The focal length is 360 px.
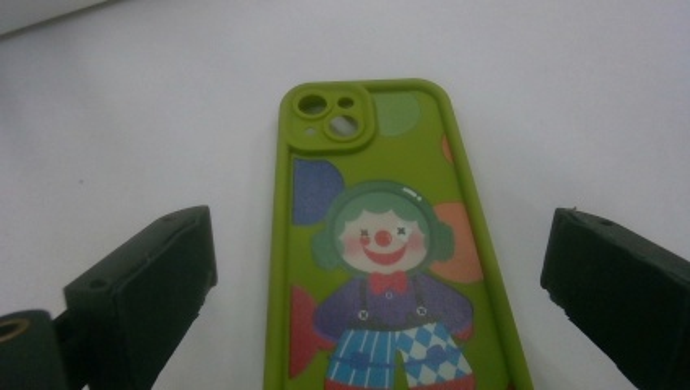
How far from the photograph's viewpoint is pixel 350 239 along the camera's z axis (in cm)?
12.2

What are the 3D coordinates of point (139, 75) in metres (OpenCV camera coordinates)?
(-0.108, -0.063, 0.184)

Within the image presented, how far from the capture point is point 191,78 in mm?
182

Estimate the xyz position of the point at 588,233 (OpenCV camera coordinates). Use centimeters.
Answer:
(5.0, 0.8, 7.2)

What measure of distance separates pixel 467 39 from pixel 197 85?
0.485 ft

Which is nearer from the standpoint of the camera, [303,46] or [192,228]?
[192,228]

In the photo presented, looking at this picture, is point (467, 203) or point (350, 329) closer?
point (350, 329)

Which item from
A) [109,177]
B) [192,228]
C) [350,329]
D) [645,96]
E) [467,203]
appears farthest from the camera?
[645,96]

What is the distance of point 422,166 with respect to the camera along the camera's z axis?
137 millimetres

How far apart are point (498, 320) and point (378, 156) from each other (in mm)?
71

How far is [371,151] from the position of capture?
14.2 cm

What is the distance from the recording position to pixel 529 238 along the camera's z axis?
0.134 meters

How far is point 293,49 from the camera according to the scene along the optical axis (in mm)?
193

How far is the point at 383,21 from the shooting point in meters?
0.205

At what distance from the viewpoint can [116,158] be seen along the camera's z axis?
0.513 ft

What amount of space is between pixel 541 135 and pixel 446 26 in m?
0.087

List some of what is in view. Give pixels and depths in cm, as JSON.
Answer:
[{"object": "case", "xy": [383, 236], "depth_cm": 12.2}]

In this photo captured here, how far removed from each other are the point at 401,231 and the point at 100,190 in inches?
4.95
